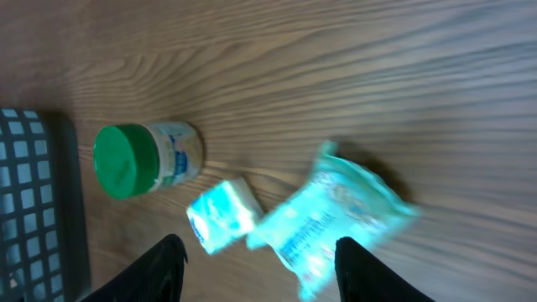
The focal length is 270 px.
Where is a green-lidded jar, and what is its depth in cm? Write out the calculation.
Pixel: (148, 154)
Edge pixels: (145, 124), (151, 191)
Apparent size = sqrt((151 - 145)^2 + (191 - 124)^2) = 67 px
Actual size: about 6.1 cm
Distance from the camera = focal length * actual size / apparent size = 270 * 6.1 / 67 = 24.6 cm
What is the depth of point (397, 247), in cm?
20.7
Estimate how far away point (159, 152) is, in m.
0.243
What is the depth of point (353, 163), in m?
0.203
